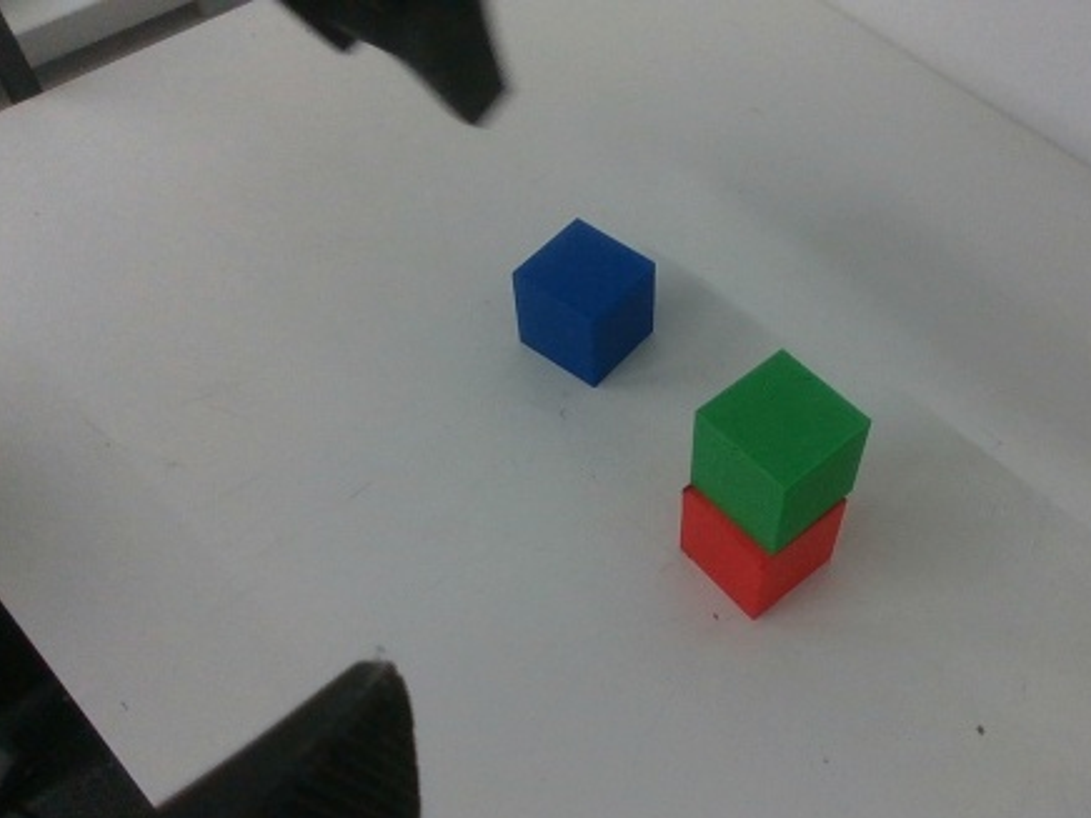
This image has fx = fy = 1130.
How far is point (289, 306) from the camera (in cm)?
59.1
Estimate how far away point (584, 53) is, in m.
0.712
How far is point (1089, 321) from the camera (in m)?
0.619
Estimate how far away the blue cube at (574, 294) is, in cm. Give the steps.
True size ≈ 7.0 cm
Opposite edges: (526, 263), (642, 337)
Size in the image = √((642 − 526)² + (337 − 263)²) = 138 px
Distance = focal length × true size ÷ size in the image = 1130 × 7.0 ÷ 138 = 57.3 cm
